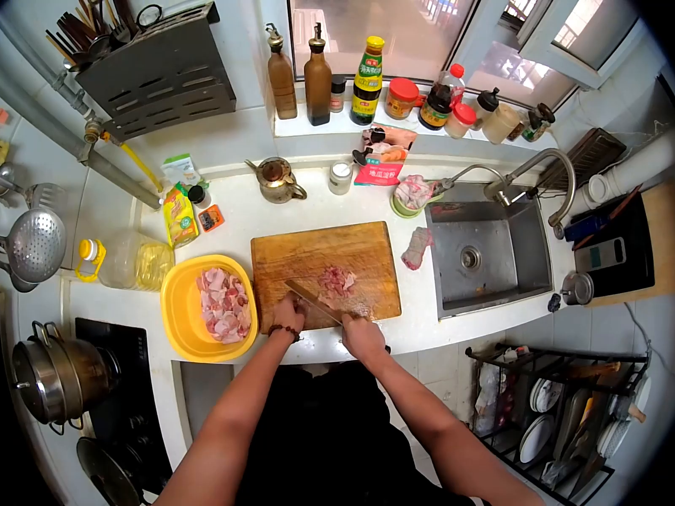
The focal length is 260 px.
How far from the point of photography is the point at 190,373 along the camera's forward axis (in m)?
0.728

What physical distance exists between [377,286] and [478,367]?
114.0 cm

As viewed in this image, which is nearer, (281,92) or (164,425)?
(281,92)

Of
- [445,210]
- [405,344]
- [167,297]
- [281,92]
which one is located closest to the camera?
[281,92]

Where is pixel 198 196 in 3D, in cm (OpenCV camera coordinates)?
(-40.8, -16.8, 67.7)

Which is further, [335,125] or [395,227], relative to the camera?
[395,227]

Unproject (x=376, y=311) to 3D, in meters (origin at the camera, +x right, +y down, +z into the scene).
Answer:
(0.108, 0.158, 0.694)

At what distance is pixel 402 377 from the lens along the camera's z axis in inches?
18.37

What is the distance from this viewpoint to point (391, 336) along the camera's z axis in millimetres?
709

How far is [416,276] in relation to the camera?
73.1cm

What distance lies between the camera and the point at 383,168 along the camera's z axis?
71.0 cm

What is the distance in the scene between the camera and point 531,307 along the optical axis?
27.42 inches

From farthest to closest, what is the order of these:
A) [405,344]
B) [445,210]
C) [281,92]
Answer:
[445,210] > [405,344] > [281,92]

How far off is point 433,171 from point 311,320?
0.608 metres

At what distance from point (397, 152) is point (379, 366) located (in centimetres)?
54.6

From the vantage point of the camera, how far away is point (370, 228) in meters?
0.731

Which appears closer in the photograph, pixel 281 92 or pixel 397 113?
pixel 281 92

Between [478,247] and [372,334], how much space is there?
0.706 metres

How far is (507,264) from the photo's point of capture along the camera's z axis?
975 millimetres

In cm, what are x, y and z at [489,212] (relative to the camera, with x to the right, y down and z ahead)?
(63.1, -16.0, 93.0)

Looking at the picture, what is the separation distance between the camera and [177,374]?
2.138 ft

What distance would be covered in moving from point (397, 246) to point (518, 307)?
19.00 inches

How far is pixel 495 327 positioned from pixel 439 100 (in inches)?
27.75
